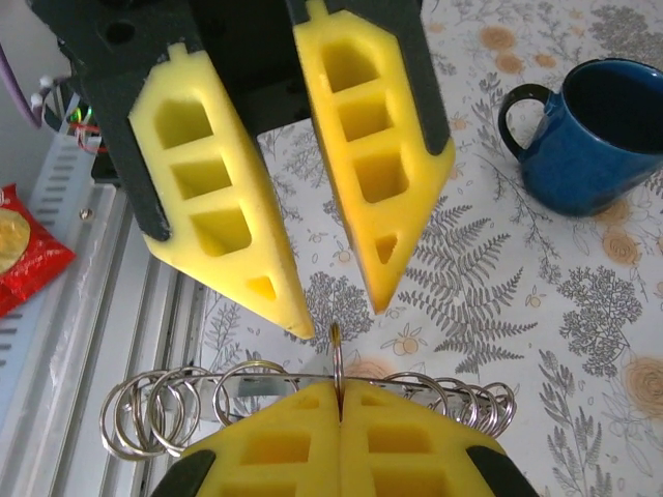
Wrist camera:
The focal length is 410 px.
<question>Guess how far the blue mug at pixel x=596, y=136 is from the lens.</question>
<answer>10.0 in.</answer>
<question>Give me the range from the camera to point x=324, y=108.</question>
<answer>3.2 in.</answer>
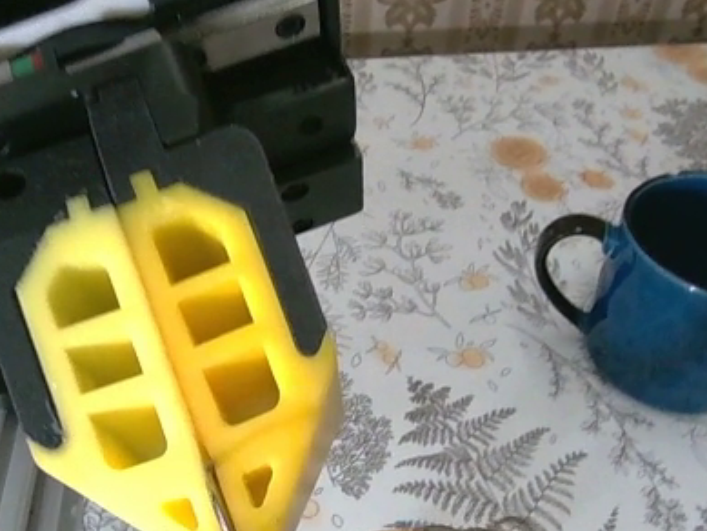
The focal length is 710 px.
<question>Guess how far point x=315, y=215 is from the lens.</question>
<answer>6.7 in.</answer>
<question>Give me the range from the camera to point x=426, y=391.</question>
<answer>14.2 in.</answer>
